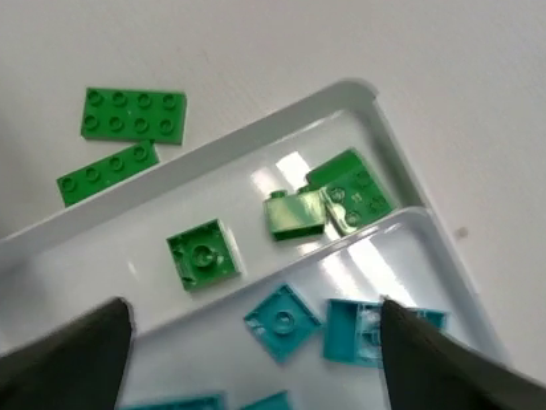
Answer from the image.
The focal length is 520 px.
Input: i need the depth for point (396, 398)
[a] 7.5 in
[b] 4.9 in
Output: b
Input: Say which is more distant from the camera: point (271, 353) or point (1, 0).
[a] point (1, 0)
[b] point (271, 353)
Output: a
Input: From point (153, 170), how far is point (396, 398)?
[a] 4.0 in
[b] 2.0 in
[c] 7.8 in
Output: c
